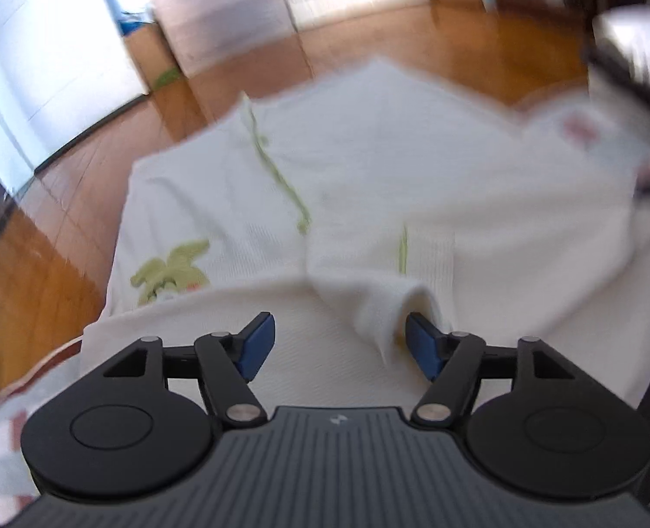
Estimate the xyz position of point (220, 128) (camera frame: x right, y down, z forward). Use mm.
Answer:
(-176, -223, 486)

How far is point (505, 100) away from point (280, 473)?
1.612ft

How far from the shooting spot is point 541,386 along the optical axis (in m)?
0.063

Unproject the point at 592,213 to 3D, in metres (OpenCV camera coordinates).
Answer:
(0.245, -0.045, 0.218)

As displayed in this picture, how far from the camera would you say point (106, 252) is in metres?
0.383

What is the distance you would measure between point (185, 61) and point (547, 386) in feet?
4.334

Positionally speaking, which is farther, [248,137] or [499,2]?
[499,2]

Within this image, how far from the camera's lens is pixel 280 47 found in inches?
32.21

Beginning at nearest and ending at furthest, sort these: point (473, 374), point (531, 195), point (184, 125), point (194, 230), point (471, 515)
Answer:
point (471, 515), point (473, 374), point (531, 195), point (194, 230), point (184, 125)

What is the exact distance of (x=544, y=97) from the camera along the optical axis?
1.156 ft

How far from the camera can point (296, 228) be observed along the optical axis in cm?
29.0

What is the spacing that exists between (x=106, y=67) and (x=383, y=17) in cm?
106.1

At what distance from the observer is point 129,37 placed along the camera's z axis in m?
0.846

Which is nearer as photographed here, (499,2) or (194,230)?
(194,230)

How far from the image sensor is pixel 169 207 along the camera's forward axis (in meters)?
0.376

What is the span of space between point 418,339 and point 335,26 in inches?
43.53

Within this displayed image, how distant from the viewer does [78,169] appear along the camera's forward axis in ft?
2.314
